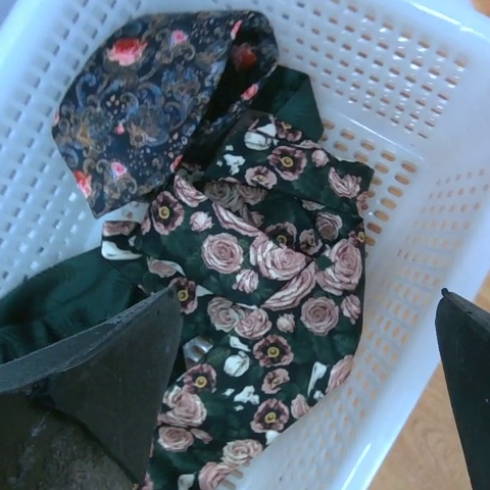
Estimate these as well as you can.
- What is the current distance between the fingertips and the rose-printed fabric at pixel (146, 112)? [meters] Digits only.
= 0.160
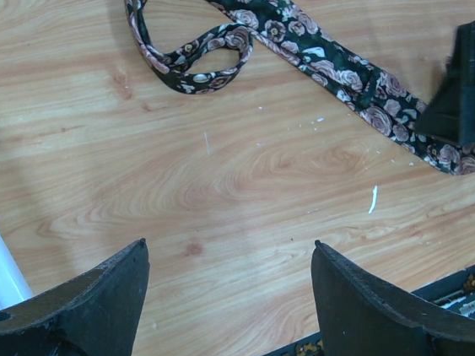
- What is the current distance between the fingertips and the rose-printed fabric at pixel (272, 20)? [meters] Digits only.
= 0.318
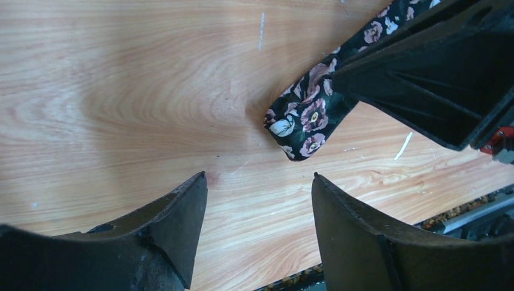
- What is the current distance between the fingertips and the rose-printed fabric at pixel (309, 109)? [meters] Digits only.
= 0.056
